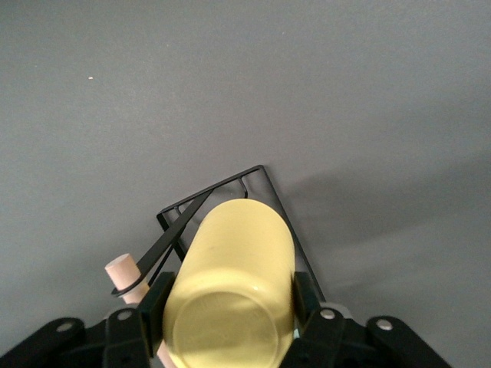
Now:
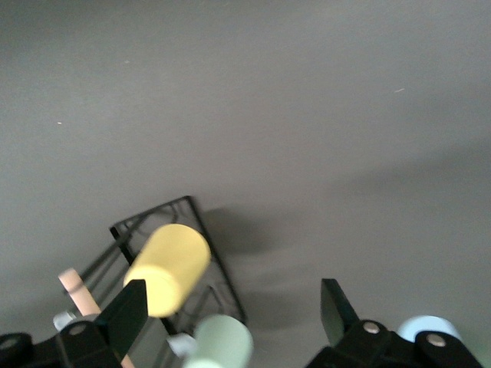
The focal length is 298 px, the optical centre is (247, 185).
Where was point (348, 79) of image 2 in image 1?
out of view
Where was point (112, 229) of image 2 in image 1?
[159, 217]
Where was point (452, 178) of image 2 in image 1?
out of view
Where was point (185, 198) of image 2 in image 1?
[257, 169]
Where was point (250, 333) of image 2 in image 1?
hidden
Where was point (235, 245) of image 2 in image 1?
[325, 231]
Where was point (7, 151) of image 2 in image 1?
[25, 122]
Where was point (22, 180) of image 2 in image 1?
[44, 159]
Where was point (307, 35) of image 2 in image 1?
out of view
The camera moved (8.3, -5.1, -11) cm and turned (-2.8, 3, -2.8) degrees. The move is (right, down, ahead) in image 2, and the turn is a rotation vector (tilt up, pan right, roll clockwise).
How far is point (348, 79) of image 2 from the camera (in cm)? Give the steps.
Match in image 1: out of view, so can't triangulate
Estimated depth: about 35.6 cm
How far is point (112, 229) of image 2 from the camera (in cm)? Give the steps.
Match in image 1: (159, 217)
Lens distortion: small
Without the rotation = (159, 217) rotated by (2.8, -3, 2.8) degrees = (141, 198)
Parallax in y = 198 - 229 = -31 px
Pixels from centre = 198 - 185 = 13 px
Depth = (focal length * move down - pixels from centre * move ahead) / parallax = (298 * (-5.1) - 13 * (-11)) / (-31) = (-1519.8 - (-143)) / (-31) = -1376.8 / (-31) = 44.4 cm
